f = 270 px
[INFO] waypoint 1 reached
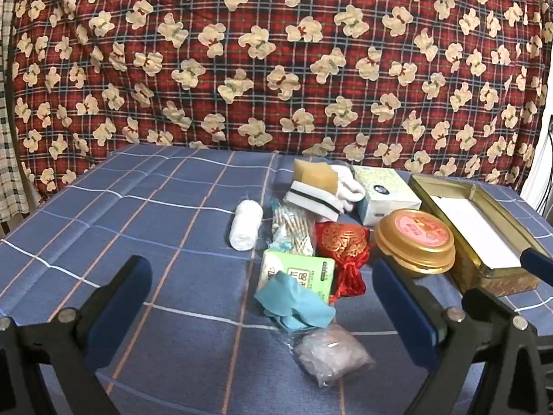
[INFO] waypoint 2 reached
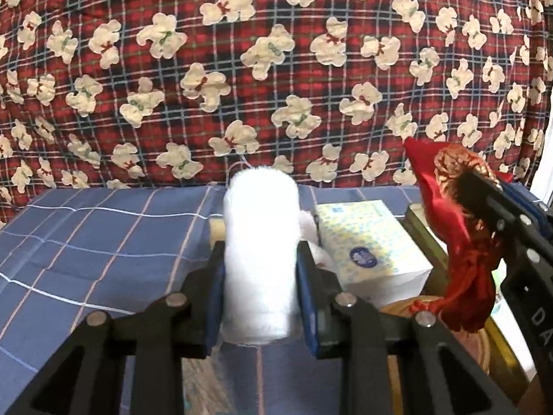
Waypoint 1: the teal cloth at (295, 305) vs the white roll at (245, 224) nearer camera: The teal cloth.
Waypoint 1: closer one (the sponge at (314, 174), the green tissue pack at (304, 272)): The green tissue pack.
